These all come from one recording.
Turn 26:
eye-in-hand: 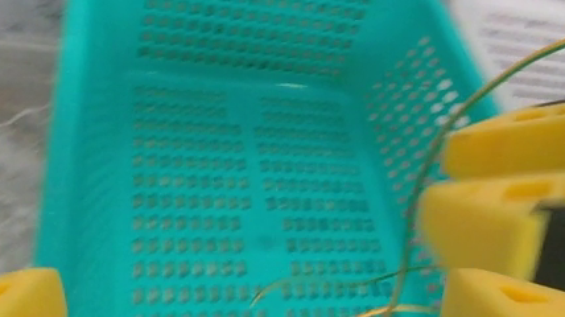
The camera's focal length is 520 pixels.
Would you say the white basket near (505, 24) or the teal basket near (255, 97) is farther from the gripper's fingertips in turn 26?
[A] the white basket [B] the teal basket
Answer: [A]
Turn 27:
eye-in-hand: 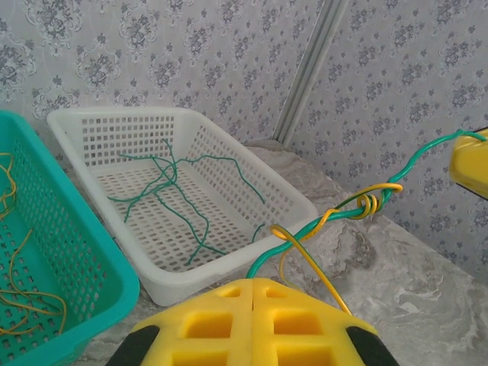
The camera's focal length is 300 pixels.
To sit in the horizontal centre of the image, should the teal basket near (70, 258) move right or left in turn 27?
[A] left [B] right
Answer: [B]
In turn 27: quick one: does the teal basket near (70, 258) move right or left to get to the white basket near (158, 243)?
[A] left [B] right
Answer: [B]
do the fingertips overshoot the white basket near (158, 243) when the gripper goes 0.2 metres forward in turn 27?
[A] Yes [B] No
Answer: [B]
